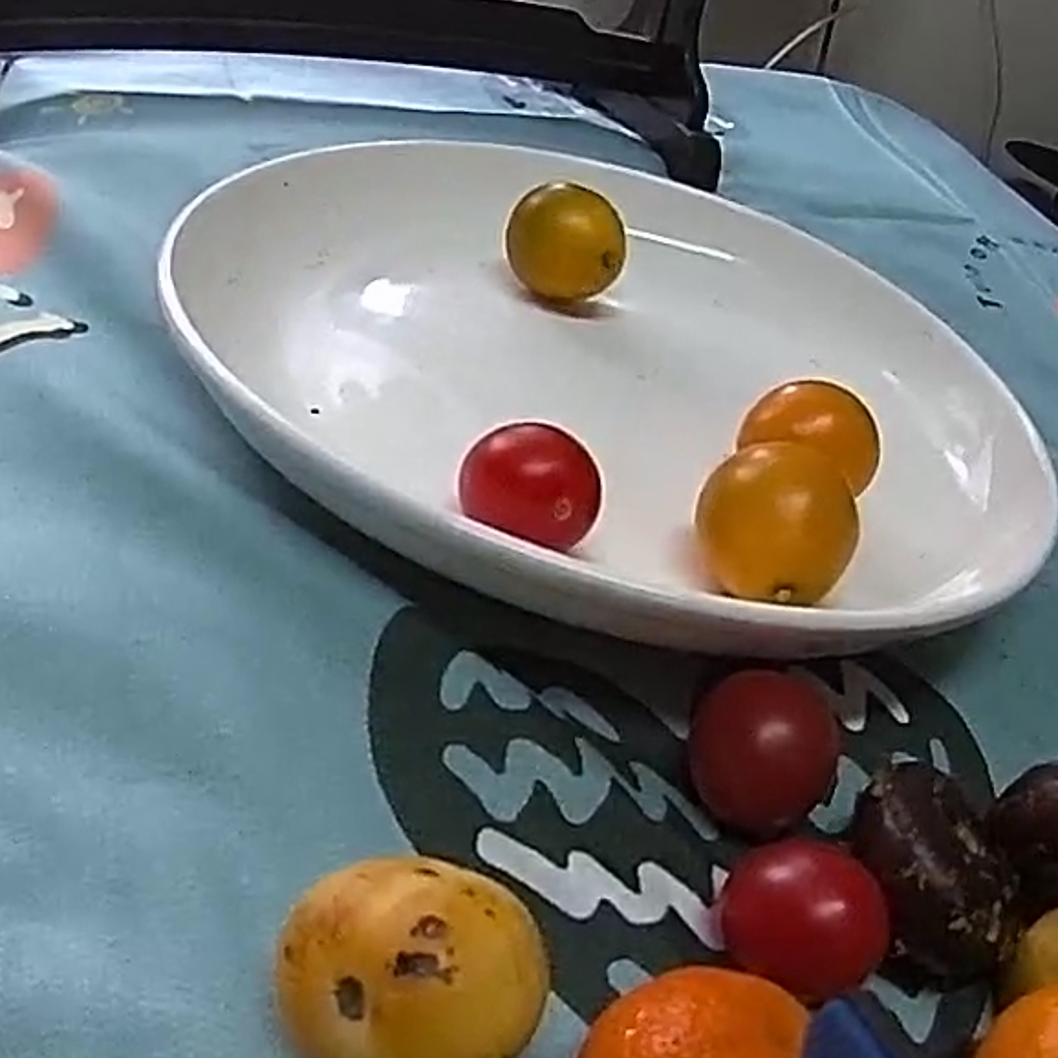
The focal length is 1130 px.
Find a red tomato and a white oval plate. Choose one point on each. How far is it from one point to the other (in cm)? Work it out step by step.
Red tomato: pixel (528, 482), depth ≈ 23.0 cm
White oval plate: pixel (306, 330), depth ≈ 30.6 cm
Gap in the image plane ≈ 7.7 cm
Depth gap = 30.6 − 23.0 = 7.6 cm
Straight-line distance = √(gap in the image plane² + depth gap²) = √(7.7² + 7.6²) = 10.8 cm
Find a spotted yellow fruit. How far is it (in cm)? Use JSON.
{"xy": [410, 978], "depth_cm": 14.5}
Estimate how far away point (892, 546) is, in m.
0.276
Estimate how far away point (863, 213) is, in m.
0.494
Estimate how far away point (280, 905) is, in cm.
18.5
